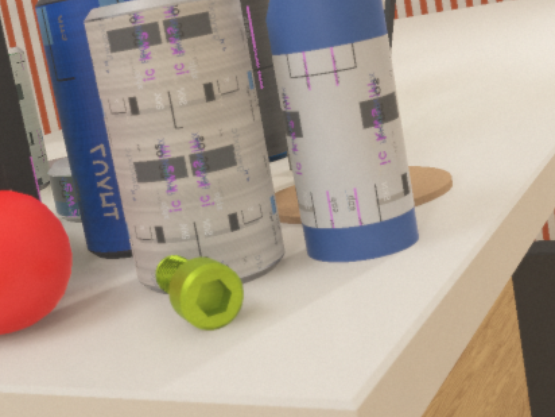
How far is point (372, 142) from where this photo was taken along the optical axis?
1.317 ft

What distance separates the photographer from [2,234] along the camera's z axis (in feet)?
1.21

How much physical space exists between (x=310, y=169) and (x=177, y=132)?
0.06m

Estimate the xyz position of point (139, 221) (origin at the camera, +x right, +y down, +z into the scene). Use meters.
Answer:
(-0.057, 0.006, 0.403)

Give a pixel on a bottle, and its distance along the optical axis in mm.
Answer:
(337,88), 394 mm

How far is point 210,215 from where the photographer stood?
39.3 centimetres

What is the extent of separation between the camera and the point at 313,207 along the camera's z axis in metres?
0.41

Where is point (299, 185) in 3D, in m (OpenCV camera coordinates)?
(0.009, -0.010, 0.418)

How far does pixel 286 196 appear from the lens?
0.54m

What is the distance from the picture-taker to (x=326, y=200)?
40.8 centimetres

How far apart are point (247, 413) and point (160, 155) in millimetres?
130

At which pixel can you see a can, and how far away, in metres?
(186, 131), 0.385 metres

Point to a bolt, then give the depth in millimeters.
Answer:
[201,290], 358 millimeters

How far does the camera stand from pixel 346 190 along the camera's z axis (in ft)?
1.32

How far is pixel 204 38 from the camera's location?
1.252 ft
